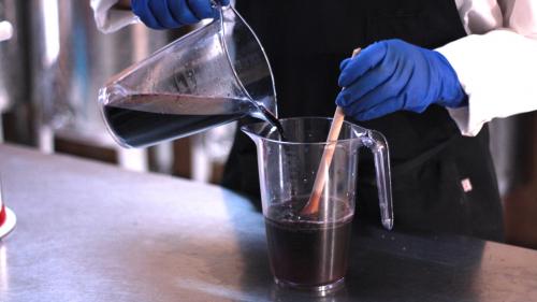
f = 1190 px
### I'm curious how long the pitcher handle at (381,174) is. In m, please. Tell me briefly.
It's about 0.11 metres long.

